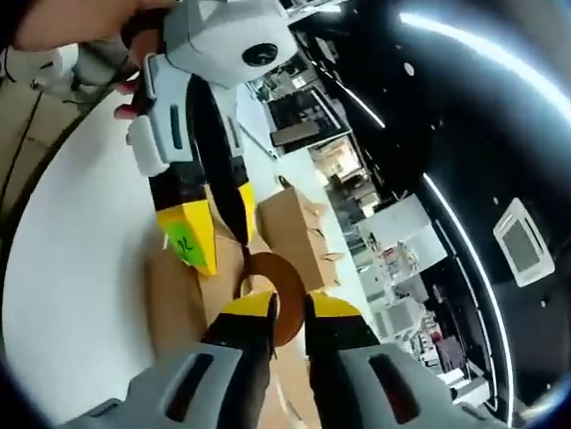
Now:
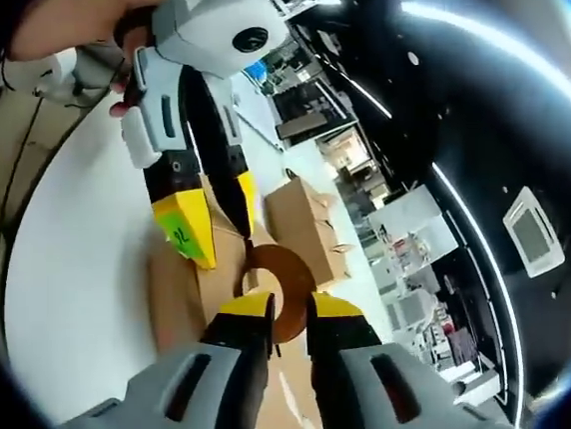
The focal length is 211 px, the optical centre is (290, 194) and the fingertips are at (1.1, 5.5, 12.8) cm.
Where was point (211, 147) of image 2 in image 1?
[215, 158]
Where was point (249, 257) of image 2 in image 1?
[246, 264]
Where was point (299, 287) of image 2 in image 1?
[293, 293]
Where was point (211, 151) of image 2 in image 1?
[215, 162]
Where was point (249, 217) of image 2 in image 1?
[247, 226]
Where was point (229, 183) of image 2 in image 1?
[230, 193]
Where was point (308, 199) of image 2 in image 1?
[302, 208]
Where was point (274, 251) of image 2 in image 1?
[269, 259]
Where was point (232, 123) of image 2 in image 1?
[235, 133]
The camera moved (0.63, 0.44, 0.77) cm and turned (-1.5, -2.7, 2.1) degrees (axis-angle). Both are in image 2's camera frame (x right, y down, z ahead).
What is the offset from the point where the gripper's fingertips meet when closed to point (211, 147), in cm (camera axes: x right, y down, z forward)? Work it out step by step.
In image 1: (215, 158)
Lens distortion: too large to triangulate
Depth by eye ≈ 14.5 cm
Right of the camera ≈ -5.8 cm
Down from the camera ≈ -3.5 cm
From the fingertips = (right, down, depth) − fingertips = (-5.8, -3.5, 14.5) − (1.1, 5.5, 12.8) = (-6.9, -9.0, 1.7) cm
If I closed now, would that point be between the fingertips? no
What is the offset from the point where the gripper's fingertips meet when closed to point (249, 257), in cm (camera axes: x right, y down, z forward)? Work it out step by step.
In image 1: (246, 264)
Lens distortion: small
Without the rotation = (246, 264) rotated by (1.5, 2.7, -2.1) degrees = (259, 259)
Shift in x = 259 − 249 = 10 px
Pixels from centre = 259 − 290 = -31 px
Depth = (focal length × move right − pixels from centre × move ahead) / shift = (211 × 0.63 − (-31) × 0.77) / 10 = (132.93 − (-23.87)) / 10 = 156.8 / 10 = 15.7 cm
Right of the camera ≈ -3.2 cm
Down from the camera ≈ 4.9 cm
From the fingertips = (right, down, depth) − fingertips = (-3.2, 4.9, 15.7) − (1.1, 5.5, 12.8) = (-4.3, -0.6, 2.9) cm
If I closed now, would that point be between the fingertips? no
